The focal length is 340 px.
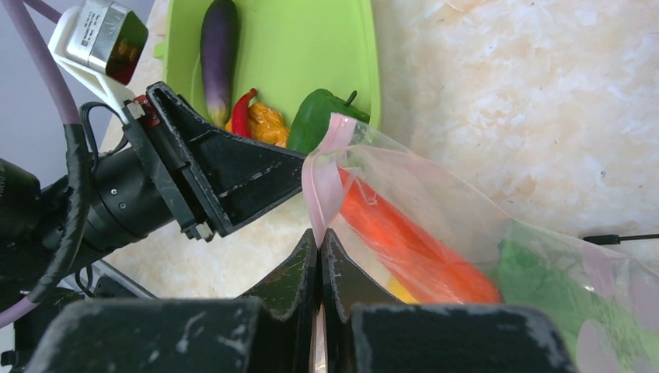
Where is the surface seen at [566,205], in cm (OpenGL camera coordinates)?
(20.4, -1.4, -28.6)

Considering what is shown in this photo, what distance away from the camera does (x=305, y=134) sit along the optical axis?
34.5 cm

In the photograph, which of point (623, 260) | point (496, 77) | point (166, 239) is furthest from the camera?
point (166, 239)

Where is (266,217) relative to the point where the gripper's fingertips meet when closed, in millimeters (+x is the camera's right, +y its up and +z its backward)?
(-76, -16, -274)

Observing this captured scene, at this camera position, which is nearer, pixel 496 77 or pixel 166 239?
pixel 496 77

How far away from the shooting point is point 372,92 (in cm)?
29.8

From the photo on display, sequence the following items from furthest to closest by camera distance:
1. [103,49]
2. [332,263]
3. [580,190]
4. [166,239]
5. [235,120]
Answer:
[166,239]
[235,120]
[580,190]
[103,49]
[332,263]

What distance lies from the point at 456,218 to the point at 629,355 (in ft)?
0.526

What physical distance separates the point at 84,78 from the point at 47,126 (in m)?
0.535

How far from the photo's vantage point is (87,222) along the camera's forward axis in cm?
19.7

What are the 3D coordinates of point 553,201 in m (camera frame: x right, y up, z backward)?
(0.196, -0.011, -0.291)

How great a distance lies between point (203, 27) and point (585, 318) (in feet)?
1.823

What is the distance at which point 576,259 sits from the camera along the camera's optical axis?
27.3cm

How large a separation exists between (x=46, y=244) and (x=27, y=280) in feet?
0.084

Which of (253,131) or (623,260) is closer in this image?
(623,260)

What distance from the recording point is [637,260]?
25.9 cm

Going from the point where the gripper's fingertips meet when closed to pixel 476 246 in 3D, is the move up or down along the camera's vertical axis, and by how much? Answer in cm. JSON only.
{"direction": "down", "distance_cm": 3.0}

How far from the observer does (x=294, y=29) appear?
455 mm

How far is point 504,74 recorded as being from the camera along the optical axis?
329 millimetres

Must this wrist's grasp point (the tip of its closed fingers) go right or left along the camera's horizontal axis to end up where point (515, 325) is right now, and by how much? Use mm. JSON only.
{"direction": "right", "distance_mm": 22}

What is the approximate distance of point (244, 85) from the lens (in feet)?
1.562

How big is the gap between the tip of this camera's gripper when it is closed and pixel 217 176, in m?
0.094

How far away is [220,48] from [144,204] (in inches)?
13.03

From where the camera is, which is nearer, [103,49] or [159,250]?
[103,49]

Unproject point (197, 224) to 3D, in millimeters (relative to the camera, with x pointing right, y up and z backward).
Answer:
(-79, -21, -200)

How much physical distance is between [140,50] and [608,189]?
373mm

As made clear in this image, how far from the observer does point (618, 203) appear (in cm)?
27.1
